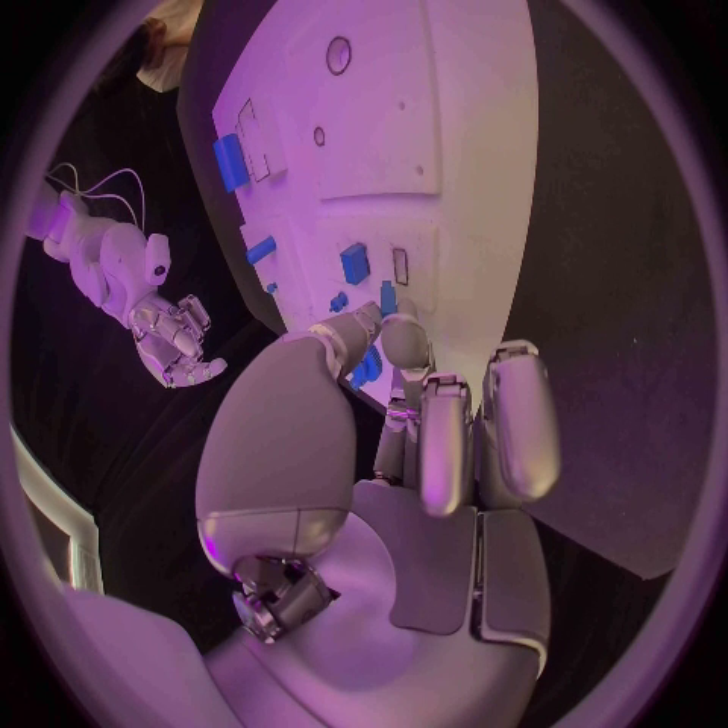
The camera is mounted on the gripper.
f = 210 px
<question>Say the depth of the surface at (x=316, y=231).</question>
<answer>It's about 18.8 centimeters away.</answer>
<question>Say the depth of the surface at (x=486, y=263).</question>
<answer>It's about 10.5 centimeters away.</answer>
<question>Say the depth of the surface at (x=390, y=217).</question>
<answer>It's about 12.7 centimeters away.</answer>
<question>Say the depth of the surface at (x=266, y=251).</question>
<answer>It's about 22.3 centimeters away.</answer>
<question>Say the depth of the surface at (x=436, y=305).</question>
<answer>It's about 14.6 centimeters away.</answer>
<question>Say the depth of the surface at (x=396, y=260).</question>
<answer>It's about 14.0 centimeters away.</answer>
